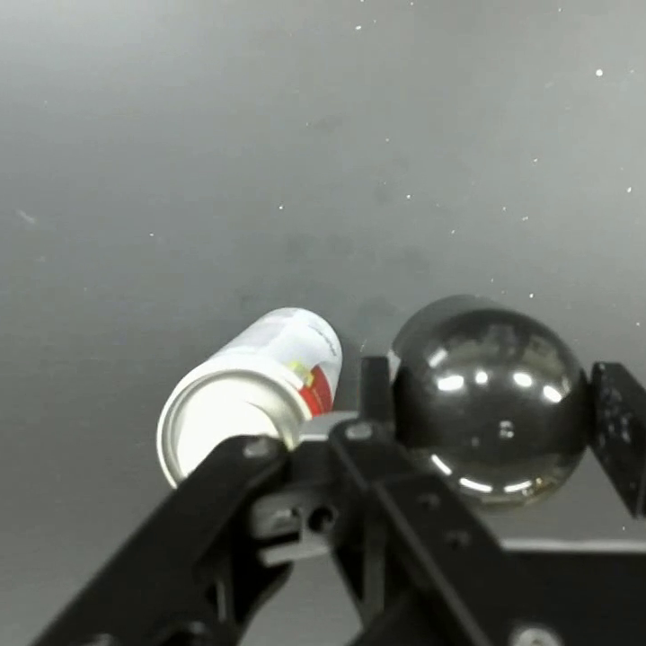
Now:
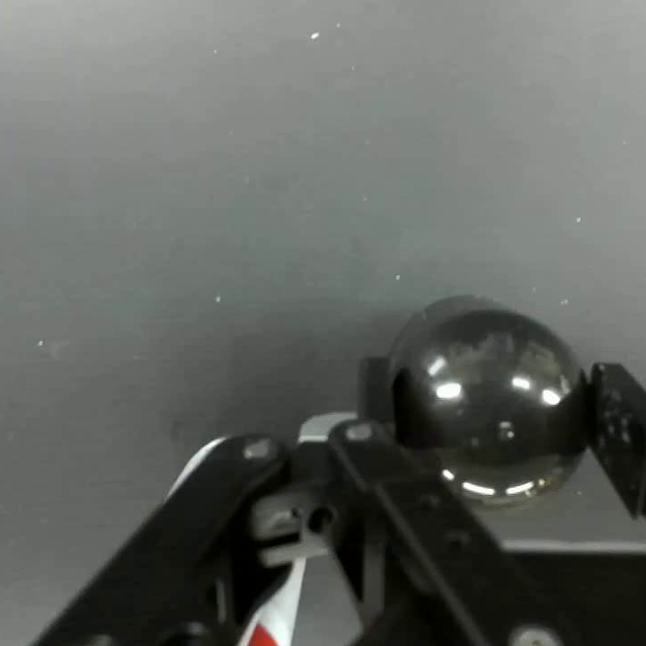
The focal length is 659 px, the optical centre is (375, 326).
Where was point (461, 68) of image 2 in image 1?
[456, 52]
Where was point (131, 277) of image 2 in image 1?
[220, 189]
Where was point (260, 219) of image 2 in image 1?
[313, 151]
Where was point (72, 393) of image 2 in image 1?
[170, 273]
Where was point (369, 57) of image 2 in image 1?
[394, 42]
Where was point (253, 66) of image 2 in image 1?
[315, 46]
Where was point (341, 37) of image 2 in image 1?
[376, 28]
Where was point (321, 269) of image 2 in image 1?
[354, 189]
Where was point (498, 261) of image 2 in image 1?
[479, 188]
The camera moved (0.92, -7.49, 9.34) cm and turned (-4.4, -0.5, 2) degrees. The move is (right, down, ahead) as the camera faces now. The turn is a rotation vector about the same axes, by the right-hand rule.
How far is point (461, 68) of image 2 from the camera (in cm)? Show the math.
In image 1: (456, 52)
Lens distortion: small
Corrected for the turn = (456, 52) rotated by (4.4, 0.5, -2) degrees = (454, -13)
Parallax in y = -13 - 68 = -81 px
Pixels from centre = -13 - 326 = -339 px
Depth = (focal length × move down - pixels from centre × move ahead) / parallax = (659 × (-7.49) - (-339) × 9.34) / (-81) = (-4935.91 - (-3166.26)) / (-81) = -1769.65 / (-81) = 21.8 cm
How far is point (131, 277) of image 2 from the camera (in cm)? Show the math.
In image 1: (220, 189)
Lens distortion: small
Corrected for the turn = (220, 189) rotated by (4.4, 0.5, -2) degrees = (218, 141)
Parallax in y = 141 - 277 = -136 px
Pixels from centre = 141 - 326 = -185 px
Depth = (focal length × move down - pixels from centre × move ahead) / parallax = (659 × (-7.49) - (-185) × 9.34) / (-136) = (-4935.91 - (-1727.9)) / (-136) = -3208.01 / (-136) = 23.6 cm
